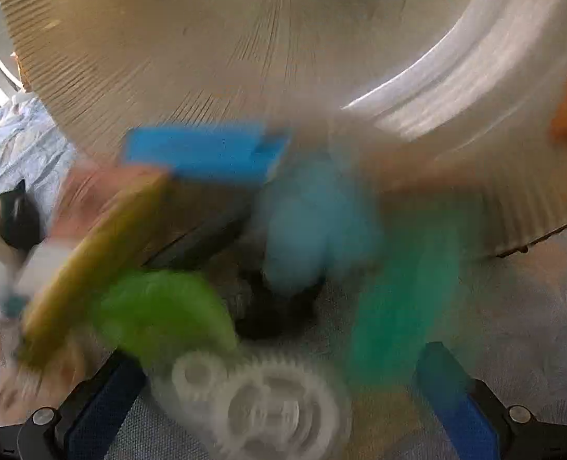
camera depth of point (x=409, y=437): 9 centimetres
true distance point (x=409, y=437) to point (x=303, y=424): 4 centimetres
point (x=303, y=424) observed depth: 9 centimetres
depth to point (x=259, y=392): 9 centimetres
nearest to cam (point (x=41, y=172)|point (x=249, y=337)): point (x=249, y=337)
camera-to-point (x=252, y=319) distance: 11 centimetres
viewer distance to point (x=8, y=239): 11 centimetres
